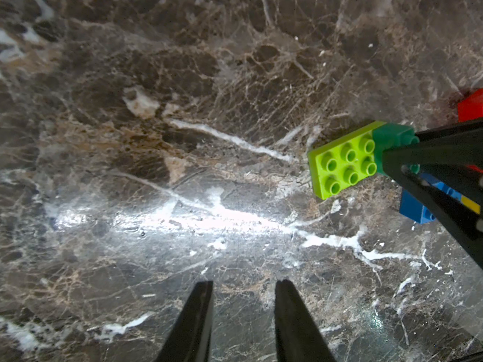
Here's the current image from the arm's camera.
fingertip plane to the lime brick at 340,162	83 mm
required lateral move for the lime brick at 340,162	right
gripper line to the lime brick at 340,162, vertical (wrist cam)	up: 7 mm
